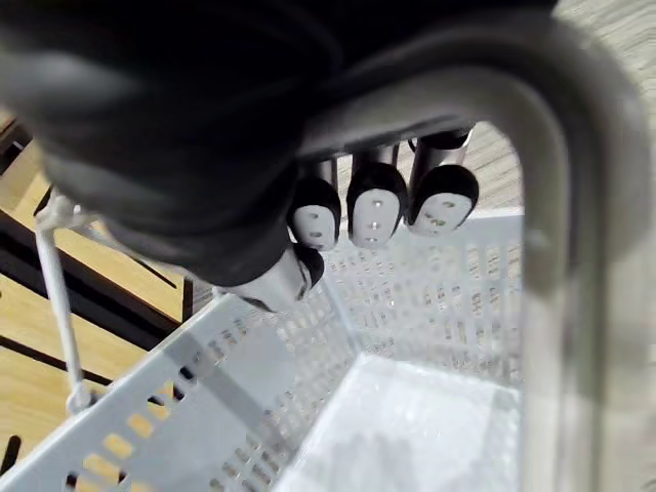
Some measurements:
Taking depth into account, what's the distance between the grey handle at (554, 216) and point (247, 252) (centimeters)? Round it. 6 centimeters
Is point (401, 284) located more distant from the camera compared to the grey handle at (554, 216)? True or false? True
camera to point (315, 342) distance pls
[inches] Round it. 13 inches
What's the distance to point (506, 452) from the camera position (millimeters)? 259 millimeters
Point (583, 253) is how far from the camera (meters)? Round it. 0.04 meters
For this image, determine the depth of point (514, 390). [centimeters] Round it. 29 centimeters
